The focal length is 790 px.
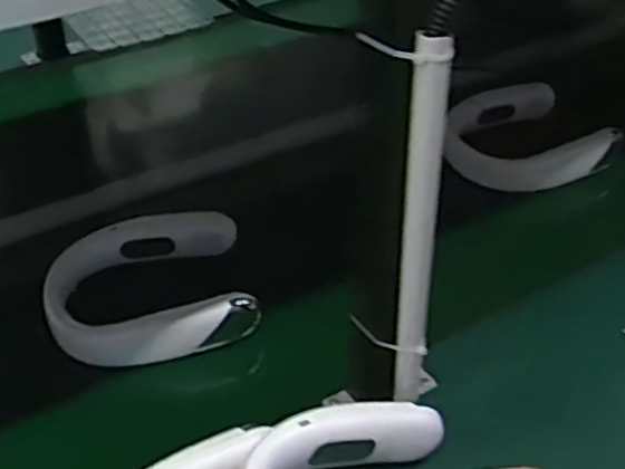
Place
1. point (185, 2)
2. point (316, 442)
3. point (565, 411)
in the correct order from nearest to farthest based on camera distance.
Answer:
point (316, 442), point (565, 411), point (185, 2)

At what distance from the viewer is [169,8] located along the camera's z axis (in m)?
1.416

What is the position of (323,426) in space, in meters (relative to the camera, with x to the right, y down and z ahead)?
(0.008, 0.146, 0.606)

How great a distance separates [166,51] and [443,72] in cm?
106.3

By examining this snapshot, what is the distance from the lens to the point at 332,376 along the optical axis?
0.766m

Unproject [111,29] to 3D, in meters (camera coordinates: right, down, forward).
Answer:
(-0.360, -0.366, 1.407)

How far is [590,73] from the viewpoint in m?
1.251

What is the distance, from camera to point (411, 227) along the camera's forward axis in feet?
1.875

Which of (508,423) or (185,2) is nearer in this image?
(508,423)

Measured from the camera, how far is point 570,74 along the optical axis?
1262 mm

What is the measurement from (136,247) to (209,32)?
2.212 ft

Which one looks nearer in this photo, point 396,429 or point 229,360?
point 396,429

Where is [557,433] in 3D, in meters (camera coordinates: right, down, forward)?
(0.238, 0.194, 0.777)

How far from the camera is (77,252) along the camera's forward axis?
2.894 ft

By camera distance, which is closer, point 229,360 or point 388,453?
point 388,453

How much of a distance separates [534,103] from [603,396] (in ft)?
1.595

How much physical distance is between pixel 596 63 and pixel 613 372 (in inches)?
26.24

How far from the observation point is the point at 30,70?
4.597 feet

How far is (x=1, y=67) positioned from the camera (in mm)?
1378

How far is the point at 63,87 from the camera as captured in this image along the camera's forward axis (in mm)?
1442

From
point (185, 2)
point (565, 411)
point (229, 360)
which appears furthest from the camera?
point (185, 2)

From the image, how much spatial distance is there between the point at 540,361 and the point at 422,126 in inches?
15.60

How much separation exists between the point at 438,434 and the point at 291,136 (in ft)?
1.656
